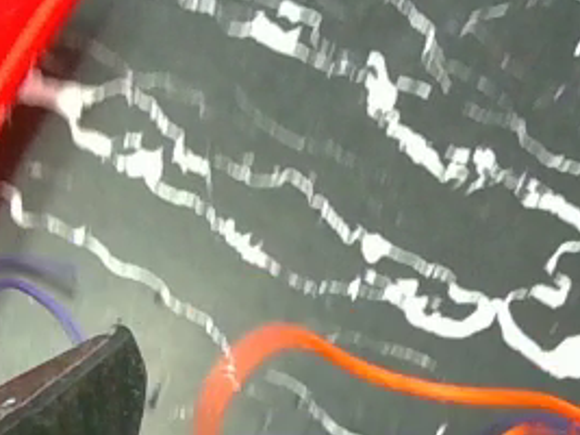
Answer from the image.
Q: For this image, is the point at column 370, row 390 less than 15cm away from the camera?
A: No.
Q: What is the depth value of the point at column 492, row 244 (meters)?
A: 0.289
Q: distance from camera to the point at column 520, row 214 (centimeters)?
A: 29.7
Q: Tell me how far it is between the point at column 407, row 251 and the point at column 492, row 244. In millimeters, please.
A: 29
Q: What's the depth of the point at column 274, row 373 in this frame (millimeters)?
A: 253
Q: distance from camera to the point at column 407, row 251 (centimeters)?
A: 28.1
